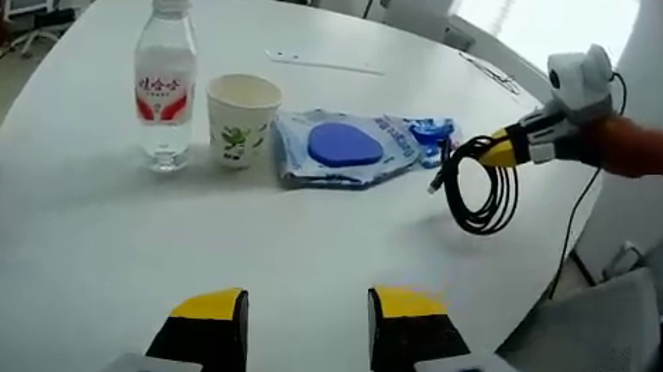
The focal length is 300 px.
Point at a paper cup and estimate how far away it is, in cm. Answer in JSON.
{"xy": [240, 119], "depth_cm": 26.0}
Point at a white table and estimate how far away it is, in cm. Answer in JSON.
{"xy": [61, 248], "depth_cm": 17.3}
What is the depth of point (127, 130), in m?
0.30
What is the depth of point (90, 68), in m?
0.37
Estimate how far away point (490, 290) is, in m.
0.27
